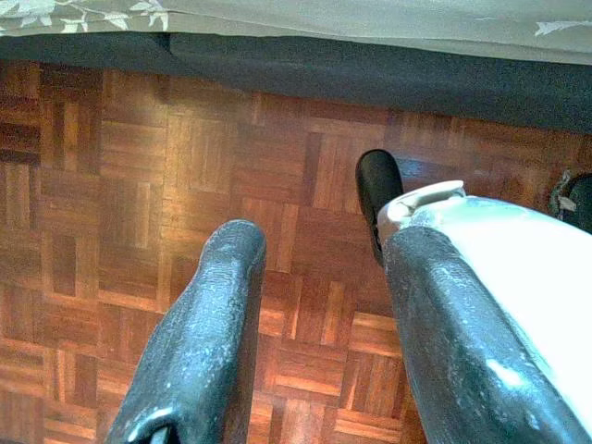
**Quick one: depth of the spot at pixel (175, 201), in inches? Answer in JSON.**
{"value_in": 27.5}

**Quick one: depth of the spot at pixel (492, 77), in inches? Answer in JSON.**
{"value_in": 13.7}

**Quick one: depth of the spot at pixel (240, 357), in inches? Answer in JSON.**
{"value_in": 2.4}

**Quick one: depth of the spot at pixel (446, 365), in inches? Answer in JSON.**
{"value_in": 2.5}

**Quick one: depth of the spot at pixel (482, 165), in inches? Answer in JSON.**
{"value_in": 24.1}

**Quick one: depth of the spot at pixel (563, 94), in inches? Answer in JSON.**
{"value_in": 13.6}

